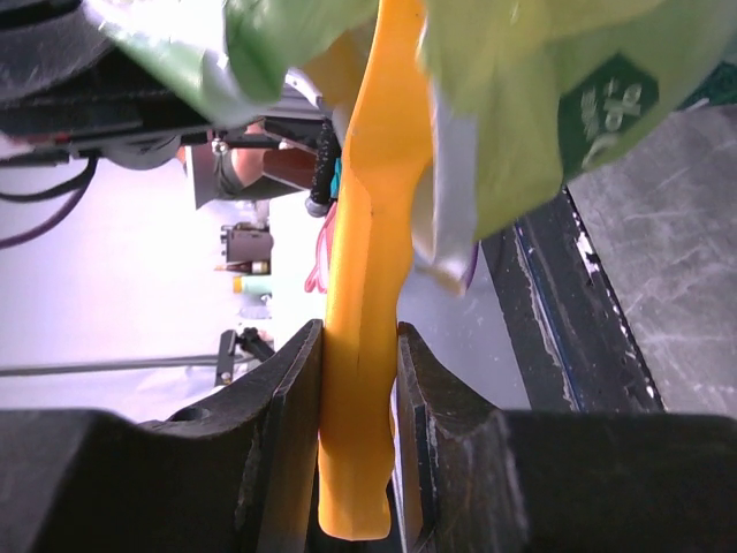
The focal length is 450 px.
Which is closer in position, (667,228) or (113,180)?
(667,228)

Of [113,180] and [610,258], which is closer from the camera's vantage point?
[610,258]

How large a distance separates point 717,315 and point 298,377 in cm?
21.8

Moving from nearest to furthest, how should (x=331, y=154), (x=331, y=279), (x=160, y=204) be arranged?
(x=331, y=279) < (x=331, y=154) < (x=160, y=204)

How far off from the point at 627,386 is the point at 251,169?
4.557 ft

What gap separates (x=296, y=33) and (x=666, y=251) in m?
0.223

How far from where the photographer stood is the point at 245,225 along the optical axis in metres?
2.823

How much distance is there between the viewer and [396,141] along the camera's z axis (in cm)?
12.4

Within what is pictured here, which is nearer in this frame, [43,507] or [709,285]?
[43,507]

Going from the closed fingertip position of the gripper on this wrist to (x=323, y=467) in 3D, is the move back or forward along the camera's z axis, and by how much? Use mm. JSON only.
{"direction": "back", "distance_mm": 21}

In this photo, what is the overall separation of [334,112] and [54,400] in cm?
269.7

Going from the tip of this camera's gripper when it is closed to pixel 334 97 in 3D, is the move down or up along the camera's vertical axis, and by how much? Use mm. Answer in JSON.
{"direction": "up", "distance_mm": 74}

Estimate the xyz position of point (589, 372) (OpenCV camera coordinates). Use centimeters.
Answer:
(14.1, 6.5, 29.9)

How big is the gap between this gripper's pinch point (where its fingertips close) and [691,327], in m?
0.185

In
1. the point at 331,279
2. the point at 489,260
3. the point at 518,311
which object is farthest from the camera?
the point at 489,260

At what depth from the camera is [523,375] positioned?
1.213 ft

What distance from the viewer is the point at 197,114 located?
0.209 meters

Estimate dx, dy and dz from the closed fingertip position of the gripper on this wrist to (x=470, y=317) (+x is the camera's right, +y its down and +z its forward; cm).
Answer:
(10.1, 2.6, 31.4)

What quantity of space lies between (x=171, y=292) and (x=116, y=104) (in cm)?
261.0

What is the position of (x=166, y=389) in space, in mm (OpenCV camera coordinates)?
(-1101, 605, 2351)

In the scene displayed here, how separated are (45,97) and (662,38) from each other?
8.45 inches

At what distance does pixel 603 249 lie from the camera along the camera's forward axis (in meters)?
0.289

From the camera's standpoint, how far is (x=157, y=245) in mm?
2668

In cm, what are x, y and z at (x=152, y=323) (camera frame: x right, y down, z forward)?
(-123.1, 26.9, 247.0)

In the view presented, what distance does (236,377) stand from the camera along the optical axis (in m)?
1.032

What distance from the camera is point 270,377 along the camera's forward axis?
9.4 cm

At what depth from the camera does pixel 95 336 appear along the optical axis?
2378mm
